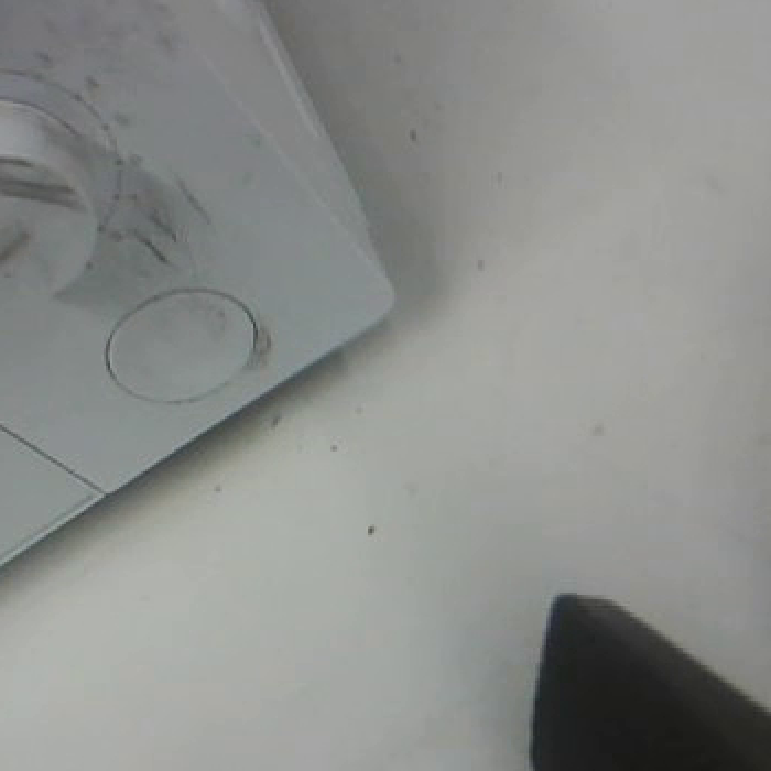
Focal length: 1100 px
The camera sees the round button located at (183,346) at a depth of 25.4 cm.
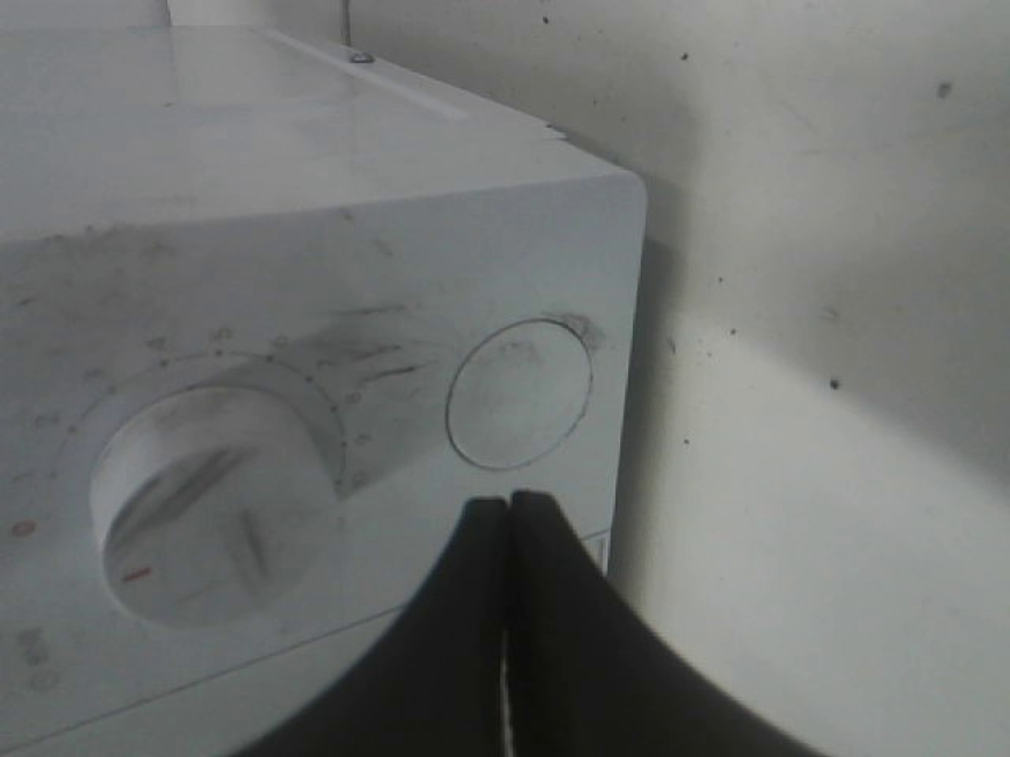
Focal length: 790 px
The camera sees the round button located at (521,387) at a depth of 16.6 cm.
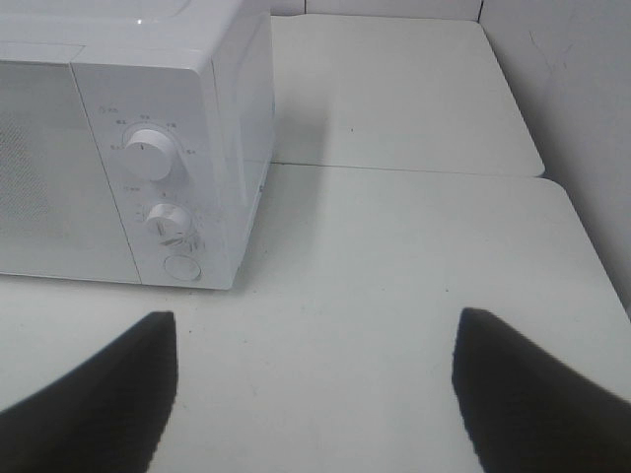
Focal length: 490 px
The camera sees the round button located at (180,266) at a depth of 47.9 cm.
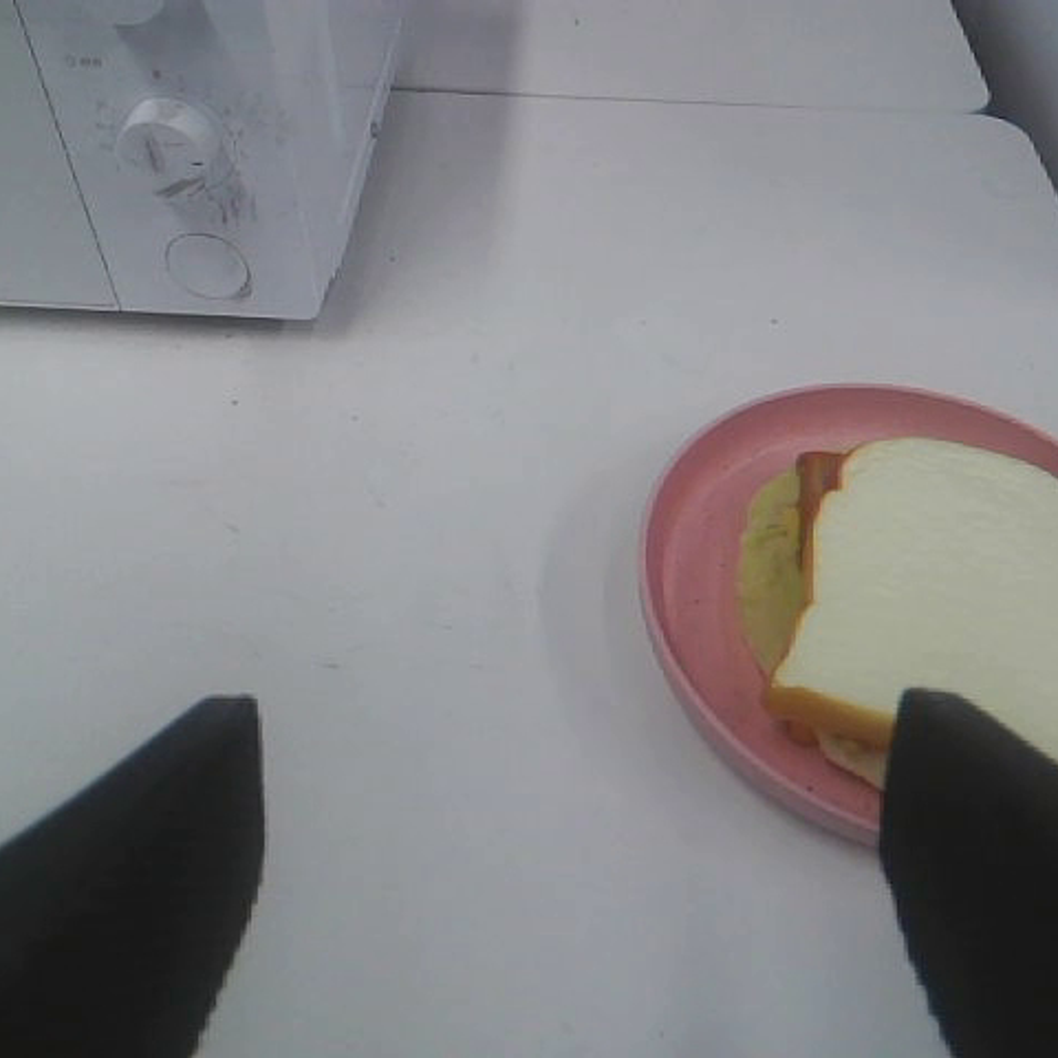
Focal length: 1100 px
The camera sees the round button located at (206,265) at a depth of 49.8 cm.
